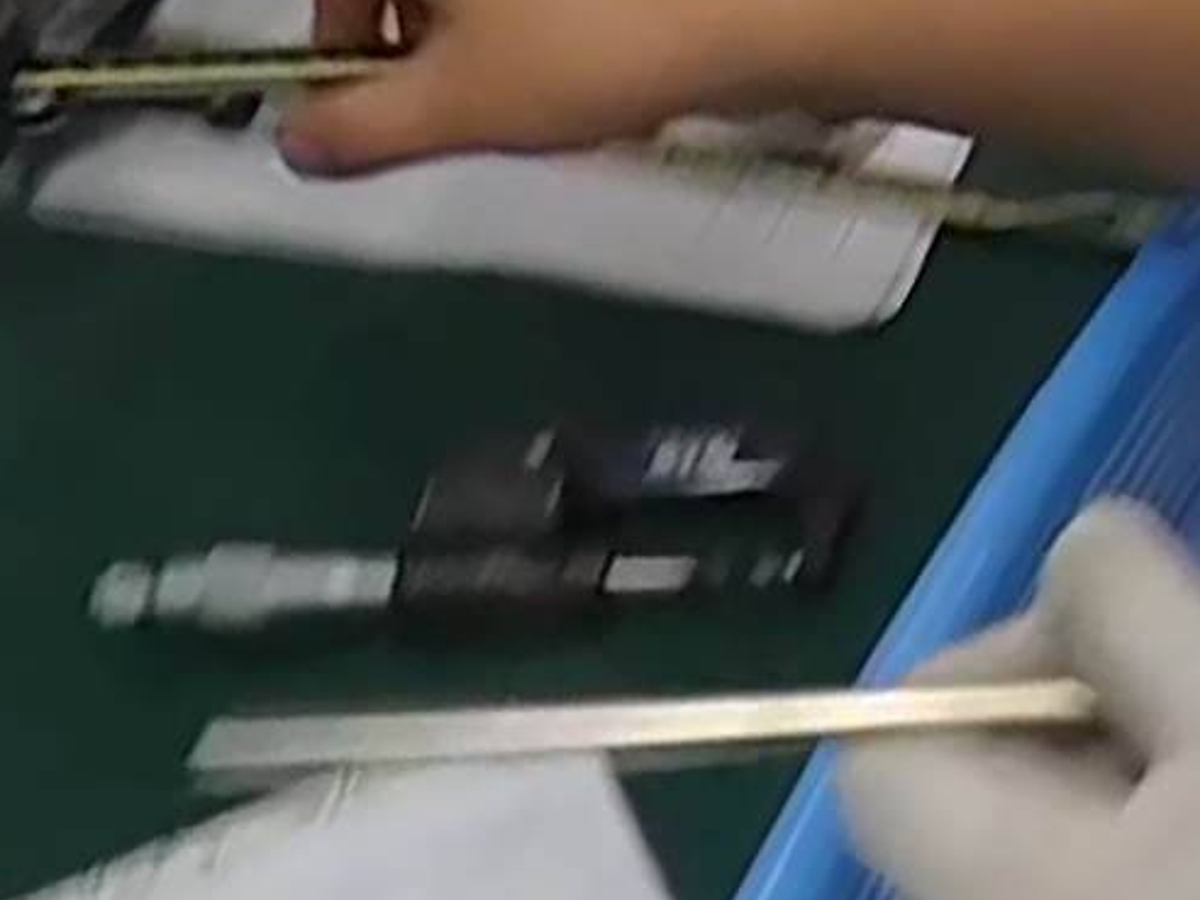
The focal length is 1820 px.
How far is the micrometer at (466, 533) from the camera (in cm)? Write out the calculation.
Endpoints: (110, 562), (861, 499)
Actual size ≈ 19.2 cm
Apparent size = √((861 − 110)² + (562 − 499)²) = 754 px
Distance from the camera = focal length × actual size / apparent size = 1820 × 19.2 / 754 = 46.3 cm
